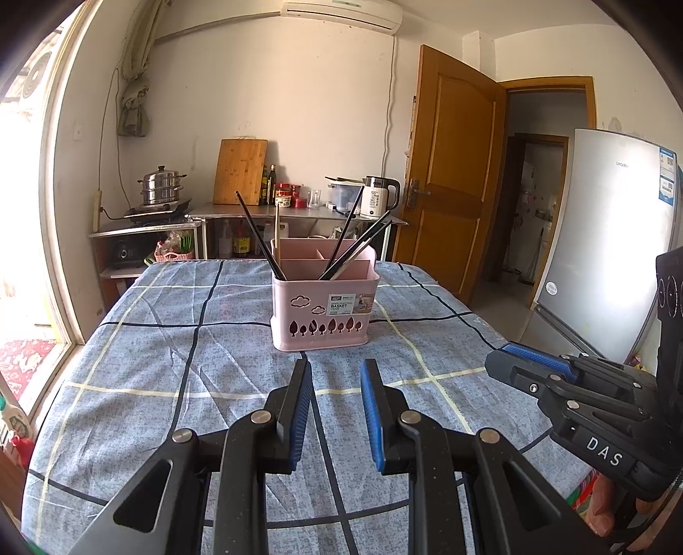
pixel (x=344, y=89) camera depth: 53 in
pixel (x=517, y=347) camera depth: 5 in
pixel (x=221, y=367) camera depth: 12 in
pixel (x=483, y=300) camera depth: 95 in
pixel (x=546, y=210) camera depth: 111 in
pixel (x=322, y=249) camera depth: 16 in
